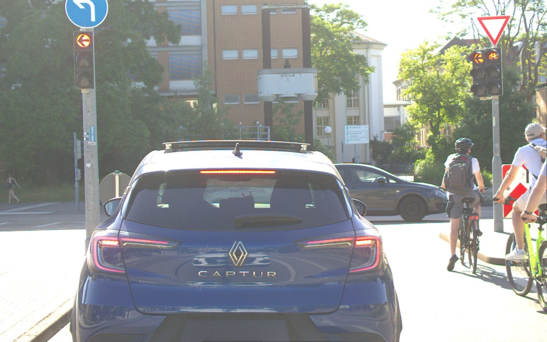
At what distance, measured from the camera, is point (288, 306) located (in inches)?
193

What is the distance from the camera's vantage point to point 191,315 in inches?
191

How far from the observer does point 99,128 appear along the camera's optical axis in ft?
175

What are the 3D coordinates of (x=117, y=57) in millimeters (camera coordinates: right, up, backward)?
(-8497, 6007, -53718)

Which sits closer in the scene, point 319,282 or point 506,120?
point 319,282

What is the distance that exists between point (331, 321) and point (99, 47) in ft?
167

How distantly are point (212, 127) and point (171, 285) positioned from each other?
36.3 meters

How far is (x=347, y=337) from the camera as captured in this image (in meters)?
4.87

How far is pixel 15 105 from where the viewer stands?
50216mm

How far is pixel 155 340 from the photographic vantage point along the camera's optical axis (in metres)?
4.85

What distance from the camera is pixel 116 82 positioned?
175 feet

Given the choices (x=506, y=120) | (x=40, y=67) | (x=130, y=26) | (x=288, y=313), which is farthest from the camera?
(x=130, y=26)

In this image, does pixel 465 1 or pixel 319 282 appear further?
pixel 465 1

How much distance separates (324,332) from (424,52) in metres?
75.4

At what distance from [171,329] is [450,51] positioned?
223 ft

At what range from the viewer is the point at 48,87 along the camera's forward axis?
173ft

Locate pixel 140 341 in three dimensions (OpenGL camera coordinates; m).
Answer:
(-0.65, -0.85, -4.83)

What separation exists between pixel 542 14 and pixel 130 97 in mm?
29703

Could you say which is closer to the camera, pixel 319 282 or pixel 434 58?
pixel 319 282

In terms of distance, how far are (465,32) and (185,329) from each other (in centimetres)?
6684

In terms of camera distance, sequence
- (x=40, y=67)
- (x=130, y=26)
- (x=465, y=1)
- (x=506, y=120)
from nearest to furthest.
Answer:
1. (x=506, y=120)
2. (x=40, y=67)
3. (x=130, y=26)
4. (x=465, y=1)

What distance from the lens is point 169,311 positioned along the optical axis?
15.9 ft

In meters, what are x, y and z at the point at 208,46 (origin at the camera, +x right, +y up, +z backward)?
(-5.13, 9.83, -79.51)
